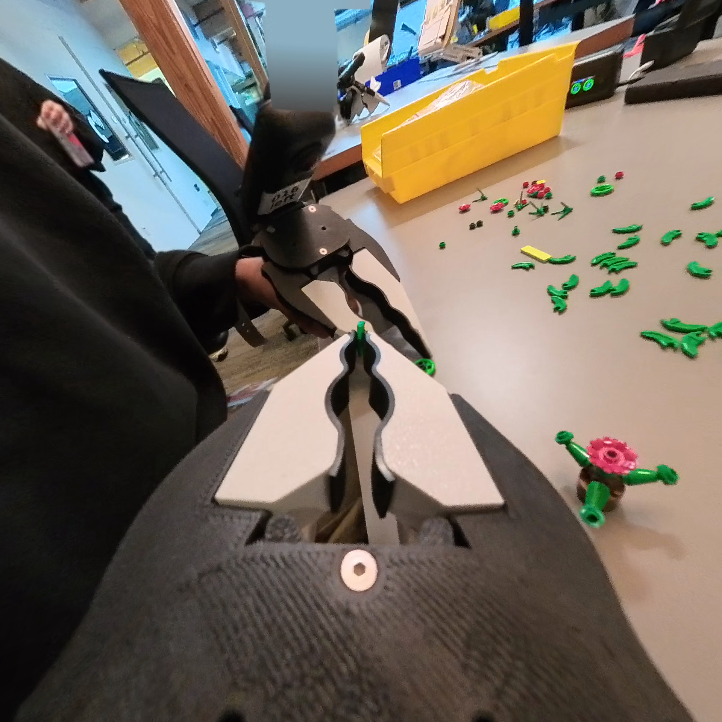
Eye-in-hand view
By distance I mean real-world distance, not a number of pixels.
distance from the spot at pixel (x=621, y=584) to the spot at pixel (x=178, y=85) is roughly 2.085 m
The estimated depth of the spot at pixel (x=122, y=184) from the camera is 3.445 m.
Between the spot at pixel (x=621, y=584) and the spot at pixel (x=390, y=525), the nearer to the camera turns out to be the spot at pixel (x=621, y=584).
Of the spot at pixel (x=178, y=85) and the spot at pixel (x=113, y=364), the camera is farther from the spot at pixel (x=178, y=85).
Looking through the camera, the spot at pixel (x=269, y=185) is about 0.189 m away.
In camera coordinates, the spot at pixel (x=226, y=456) has a depth of 0.073 m.
